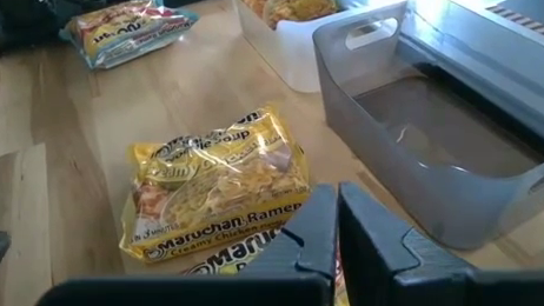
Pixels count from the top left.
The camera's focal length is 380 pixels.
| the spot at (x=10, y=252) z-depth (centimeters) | 29 |
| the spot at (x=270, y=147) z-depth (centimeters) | 28 |
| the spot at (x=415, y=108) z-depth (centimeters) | 35 |
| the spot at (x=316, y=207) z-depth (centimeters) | 9 |
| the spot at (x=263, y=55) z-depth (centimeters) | 43 |
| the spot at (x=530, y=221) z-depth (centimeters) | 25 |
